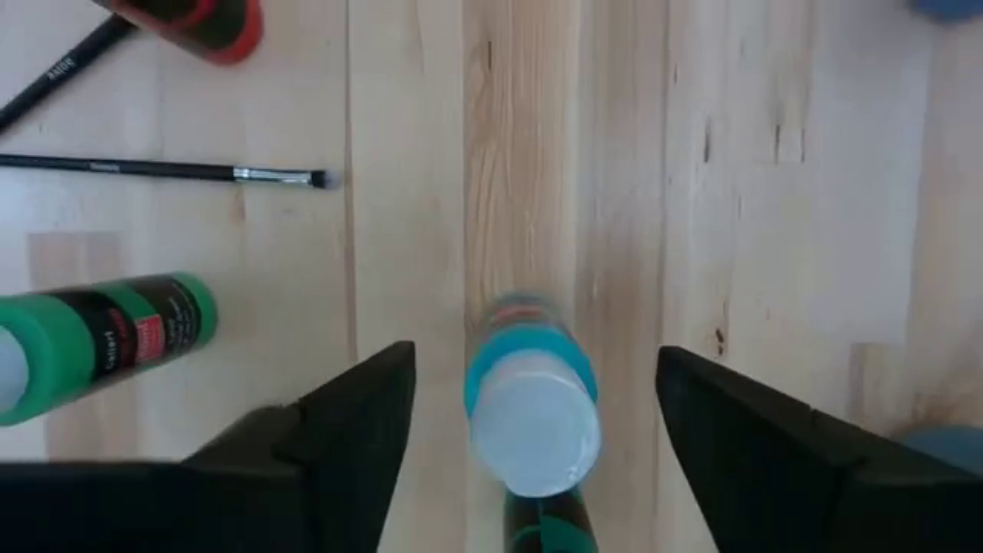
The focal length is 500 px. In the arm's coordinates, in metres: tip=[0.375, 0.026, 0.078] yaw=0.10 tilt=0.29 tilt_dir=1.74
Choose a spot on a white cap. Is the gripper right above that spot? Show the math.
White cap: at (529, 407)
Where the gripper would land: (539, 363)
Error right in the picture ~ -0.003 m
Error up in the picture ~ -0.009 m
Picture right, in the arm's axes = (cos(yaw), sin(yaw)) = (cos(0.10), sin(0.10)) = (0.995, 0.100)
Picture up, in the arm's axes = (-sin(yaw), cos(yaw)) = (-0.100, 0.995)
Move = error right * picture right + error up * picture up = -0.003 * (0.995, 0.100) + (-0.009) * (-0.100, 0.995) = (-0.002, -0.009) m
Goal = tip + move = (0.375, 0.026) + (-0.002, -0.009) = (0.373, 0.017) m
Distance to move = sqrt((-0.002)**2 + (-0.009)**2) = 0.009 m
Lined up (within 0.02 m)? 0.009 < 0.02, so yes
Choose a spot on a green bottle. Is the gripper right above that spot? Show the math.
Green bottle: at (108, 338)
Where the gripper would land: (539, 363)
Error right in the picture ~ -0.126 m
Error up in the picture ~ -0.001 m
Picture right, in the arm's axes = (cos(yaw), sin(yaw)) = (cos(0.10), sin(0.10)) = (0.995, 0.100)
Picture up, in the arm's axes = (-sin(yaw), cos(yaw)) = (-0.100, 0.995)
Move = error right * picture right + error up * picture up = -0.126 * (0.995, 0.100) + (-0.001) * (-0.100, 0.995) = (-0.125, -0.014) m
Goal = tip + move = (0.375, 0.026) + (-0.125, -0.014) = (0.250, 0.012) m
Distance to move = sqrt((-0.125)**2 + (-0.014)**2) = 0.126 m
Lined up (within 0.02 m)? 0.126 >= 0.02, so no
